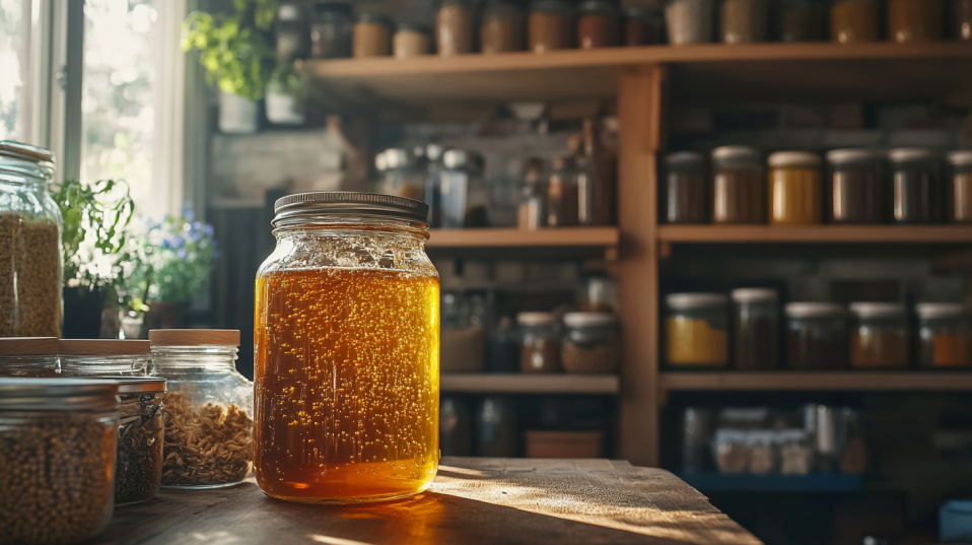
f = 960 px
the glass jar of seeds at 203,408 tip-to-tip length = 10.4 cm.
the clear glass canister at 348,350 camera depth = 56.1 cm.
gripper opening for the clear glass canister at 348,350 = 10.6 cm.
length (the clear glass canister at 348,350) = 18.2 cm.
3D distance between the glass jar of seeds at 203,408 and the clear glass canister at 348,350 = 12.7 cm.
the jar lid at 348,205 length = 9.1 cm.
